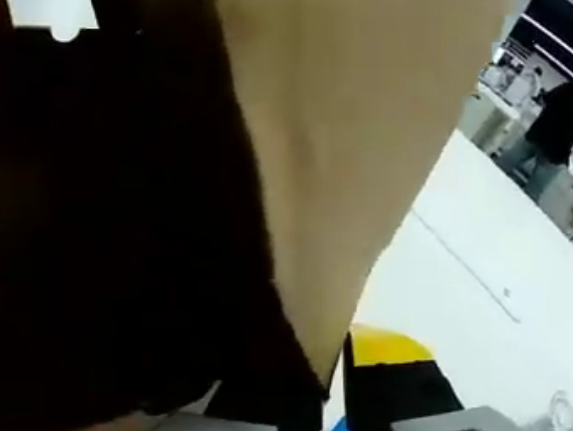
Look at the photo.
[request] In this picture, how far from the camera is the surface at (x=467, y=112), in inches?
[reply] The depth is 109.6 in.
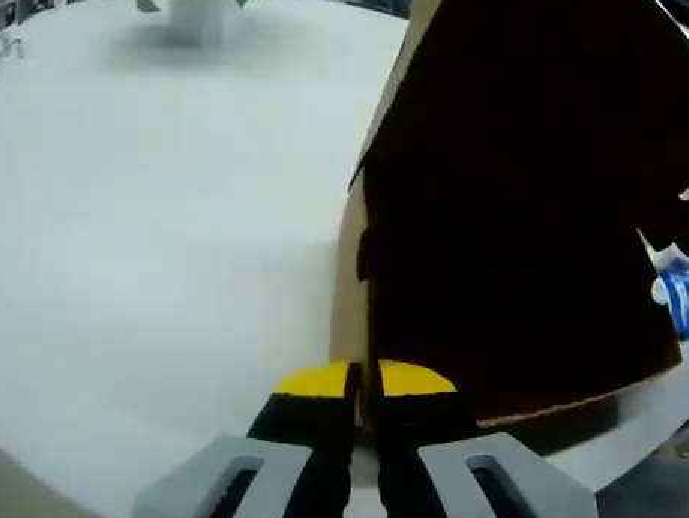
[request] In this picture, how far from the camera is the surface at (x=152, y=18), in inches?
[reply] The depth is 19.0 in.
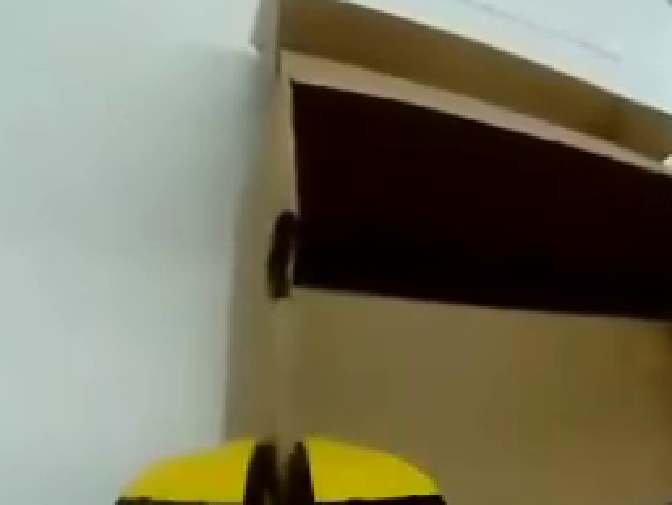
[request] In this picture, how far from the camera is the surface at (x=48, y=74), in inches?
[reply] The depth is 10.8 in.
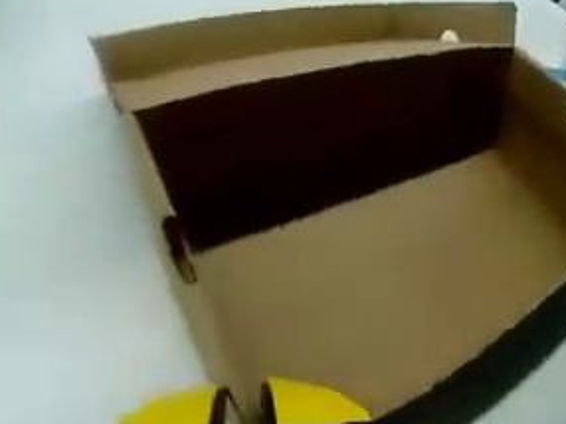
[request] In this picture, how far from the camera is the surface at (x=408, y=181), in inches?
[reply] The depth is 11.4 in.
